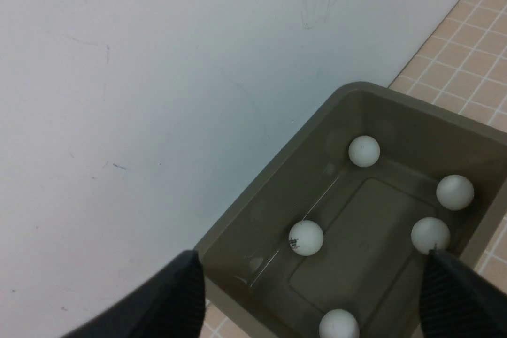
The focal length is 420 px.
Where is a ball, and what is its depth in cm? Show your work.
Position in the image: (364, 149)
Opposite edges: (348, 151), (380, 151)
Apparent size = 380 - 348 = 32 px
True size: about 3.9 cm
Distance = focal length * true size / apparent size = 420 * 3.9 / 32 = 51.2 cm
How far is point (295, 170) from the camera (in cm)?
47.8
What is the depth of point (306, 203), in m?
0.519
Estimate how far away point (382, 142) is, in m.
0.541
